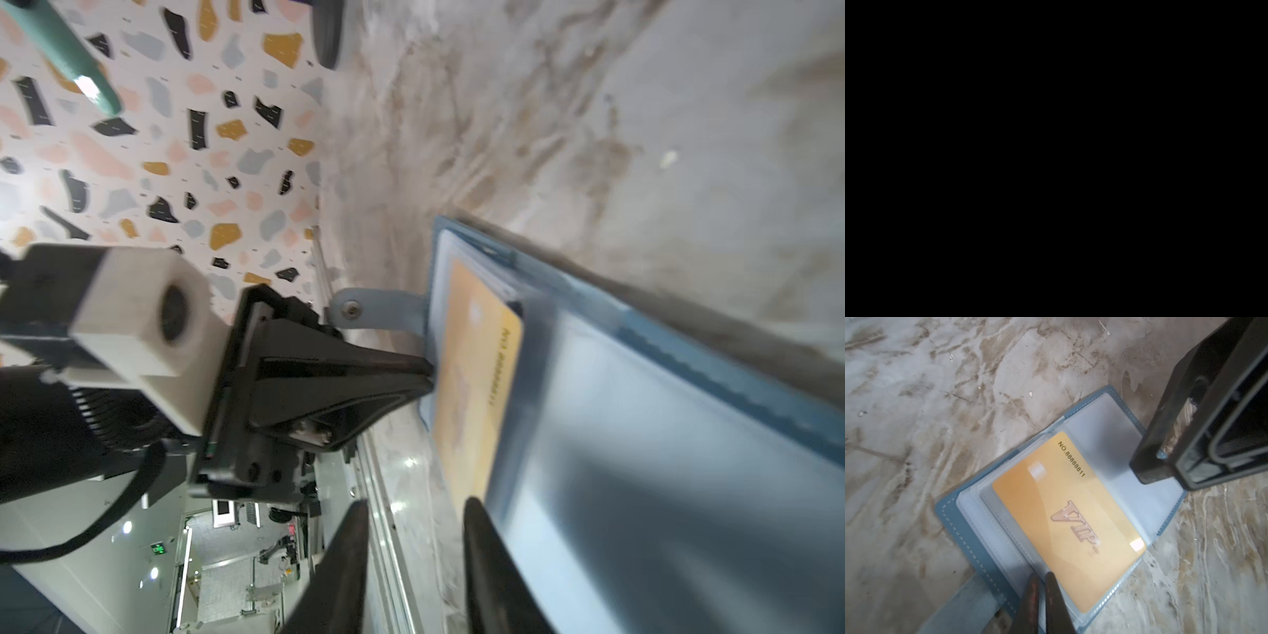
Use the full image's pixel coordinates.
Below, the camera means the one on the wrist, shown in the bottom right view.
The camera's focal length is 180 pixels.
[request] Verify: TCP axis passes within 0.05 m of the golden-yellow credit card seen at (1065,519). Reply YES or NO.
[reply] YES
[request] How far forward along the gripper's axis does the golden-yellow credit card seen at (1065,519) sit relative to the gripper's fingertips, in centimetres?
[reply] roughly 2.3 cm
